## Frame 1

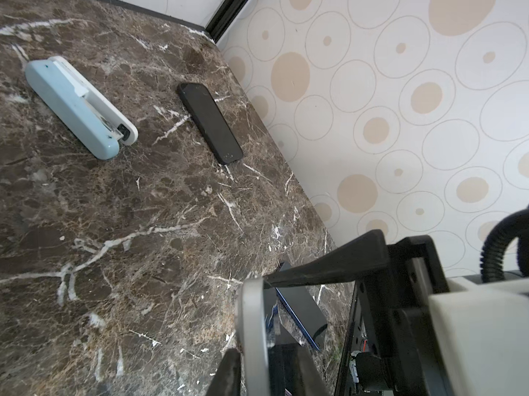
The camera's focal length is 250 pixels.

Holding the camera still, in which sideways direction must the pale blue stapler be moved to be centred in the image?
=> right
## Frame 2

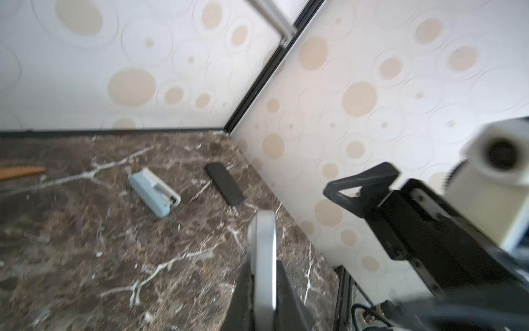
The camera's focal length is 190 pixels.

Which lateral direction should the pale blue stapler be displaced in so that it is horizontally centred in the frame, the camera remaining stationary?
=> right
